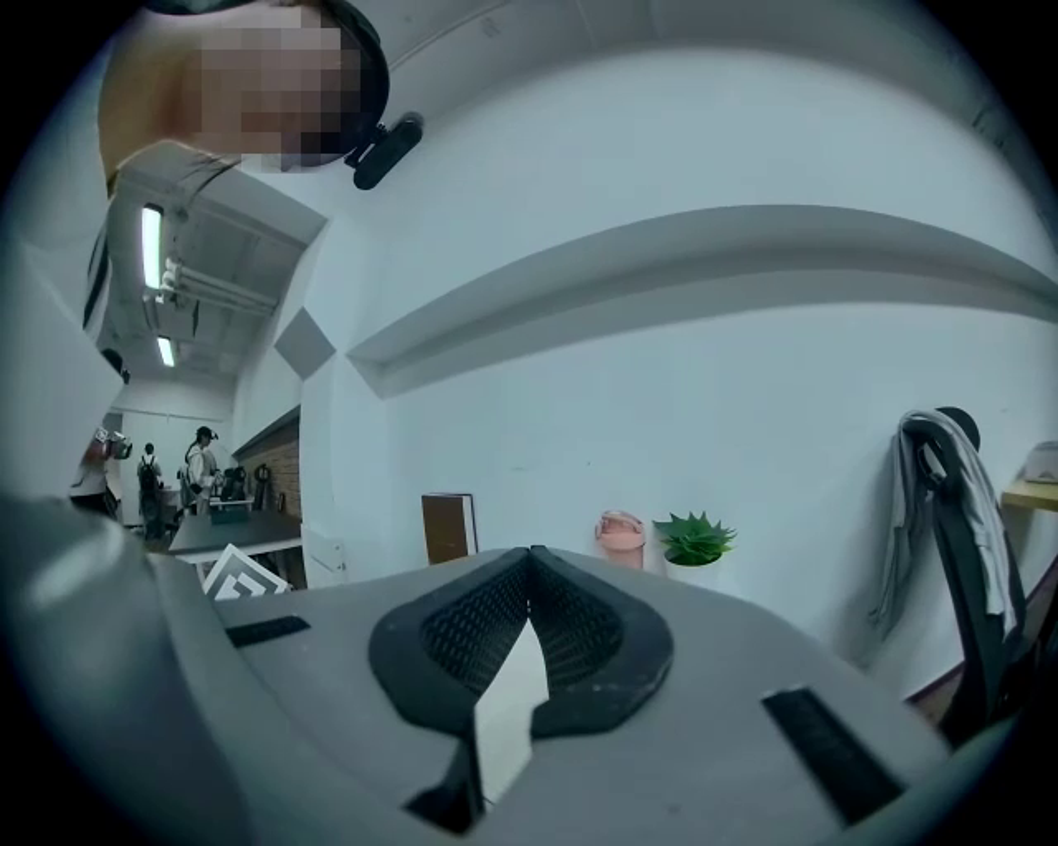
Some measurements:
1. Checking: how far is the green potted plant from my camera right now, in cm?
35.0 cm
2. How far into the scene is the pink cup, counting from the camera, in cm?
42.0 cm
